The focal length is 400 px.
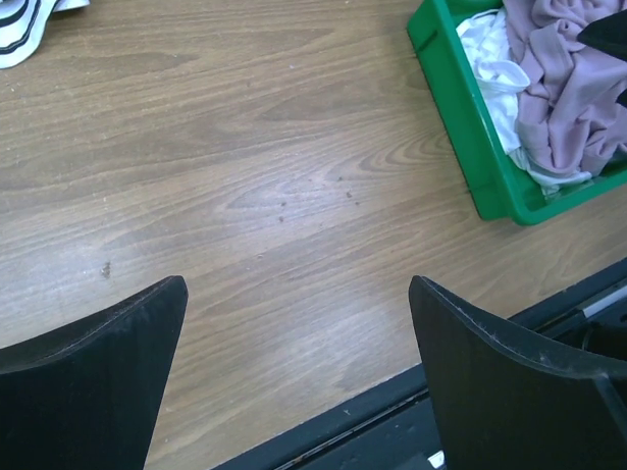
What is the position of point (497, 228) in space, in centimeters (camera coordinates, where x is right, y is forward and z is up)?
(19.0, 41.2, 0.6)

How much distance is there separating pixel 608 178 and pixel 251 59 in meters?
0.36

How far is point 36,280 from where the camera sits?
0.27 metres

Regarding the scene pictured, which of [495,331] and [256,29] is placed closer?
[495,331]

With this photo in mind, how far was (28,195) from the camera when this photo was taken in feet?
0.92

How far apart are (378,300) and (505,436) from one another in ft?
0.92

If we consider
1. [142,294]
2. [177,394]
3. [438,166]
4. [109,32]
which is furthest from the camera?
[438,166]

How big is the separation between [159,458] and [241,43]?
339mm

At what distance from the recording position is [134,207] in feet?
0.99

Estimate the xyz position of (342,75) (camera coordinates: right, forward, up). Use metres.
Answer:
(0.027, 0.379, 0.151)

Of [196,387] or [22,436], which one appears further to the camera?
[196,387]

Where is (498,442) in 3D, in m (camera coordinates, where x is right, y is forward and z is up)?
(0.037, 0.080, -0.042)

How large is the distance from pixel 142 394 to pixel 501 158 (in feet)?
1.09

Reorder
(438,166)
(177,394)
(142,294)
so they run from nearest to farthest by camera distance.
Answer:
(142,294) → (177,394) → (438,166)

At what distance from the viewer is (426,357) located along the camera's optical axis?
131mm

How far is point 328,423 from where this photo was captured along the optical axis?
32.6 cm

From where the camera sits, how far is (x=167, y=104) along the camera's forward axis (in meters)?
0.32

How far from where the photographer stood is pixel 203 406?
0.30 m

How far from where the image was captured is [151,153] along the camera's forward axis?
12.25 inches

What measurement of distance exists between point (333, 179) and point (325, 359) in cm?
15.6

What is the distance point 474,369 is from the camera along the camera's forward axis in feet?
0.30

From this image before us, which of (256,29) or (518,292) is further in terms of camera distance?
(518,292)

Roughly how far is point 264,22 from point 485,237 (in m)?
0.30
